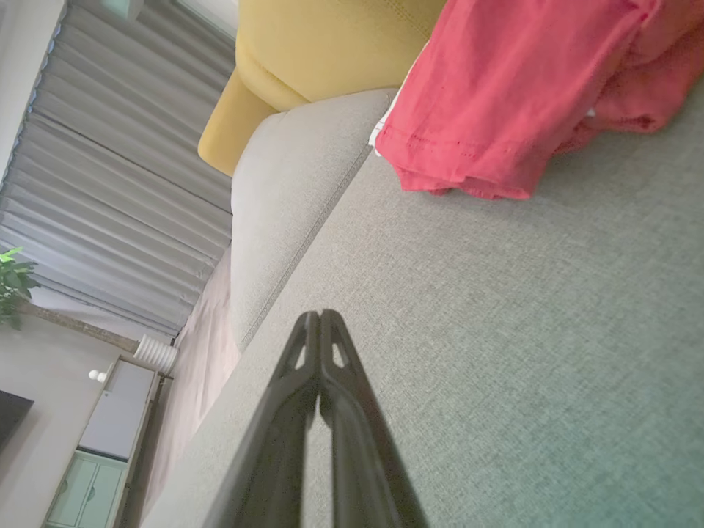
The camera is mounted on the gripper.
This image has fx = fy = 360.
How far off is the garment seen at (505, 95) from whoever took this picture?
[A] 17 centimeters [B] 8 centimeters [C] 37 centimeters
A

Estimate the distance from the camera to pixel (614, 81).
[A] 5 centimeters [B] 3 centimeters [C] 8 centimeters [D] 15 centimeters
D

Is pixel (49, 314) more in the foreground than pixel (603, 227)?
[A] No [B] Yes
A

Would pixel (494, 160) be farther from the viewpoint than pixel (375, 328)?
[A] No [B] Yes
A

Compare pixel (458, 110) with pixel (17, 141): which one is closer to the camera?
[A] pixel (458, 110) [B] pixel (17, 141)
A

